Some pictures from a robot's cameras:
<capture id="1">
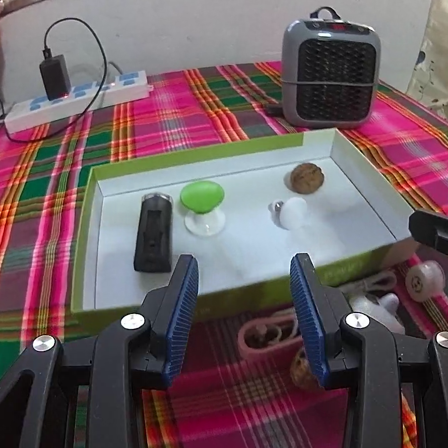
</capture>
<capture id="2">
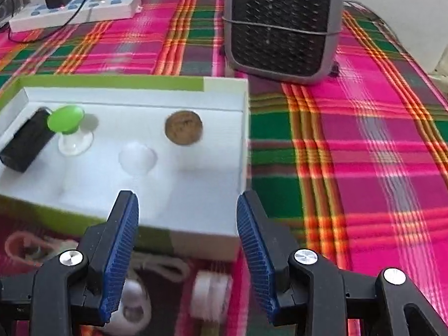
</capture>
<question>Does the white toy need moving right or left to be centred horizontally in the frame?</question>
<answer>right</answer>
